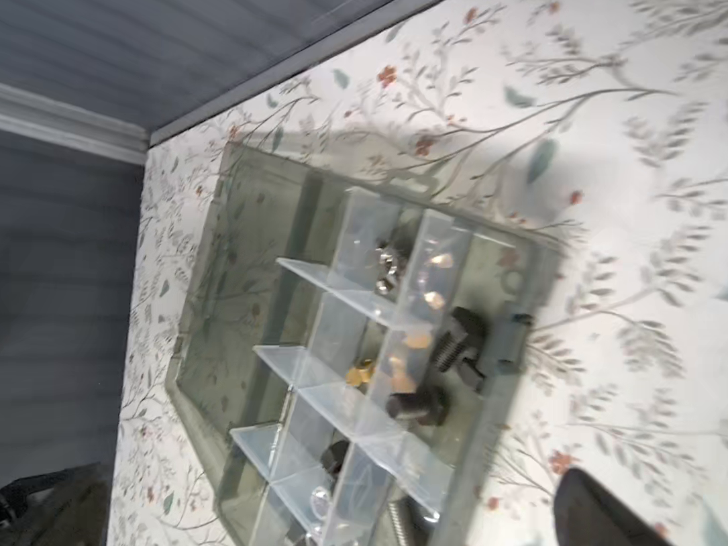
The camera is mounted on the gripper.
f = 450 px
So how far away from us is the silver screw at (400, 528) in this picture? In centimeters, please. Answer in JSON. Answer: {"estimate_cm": 32.0}
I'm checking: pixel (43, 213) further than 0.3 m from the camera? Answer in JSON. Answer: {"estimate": true}
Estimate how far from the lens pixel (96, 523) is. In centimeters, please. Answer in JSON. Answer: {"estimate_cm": 8.9}
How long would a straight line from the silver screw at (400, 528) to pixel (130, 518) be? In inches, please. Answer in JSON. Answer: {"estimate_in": 18.9}
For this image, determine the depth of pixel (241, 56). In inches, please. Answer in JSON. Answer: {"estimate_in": 20.2}
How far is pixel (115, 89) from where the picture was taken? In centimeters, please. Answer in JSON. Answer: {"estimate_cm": 59.8}
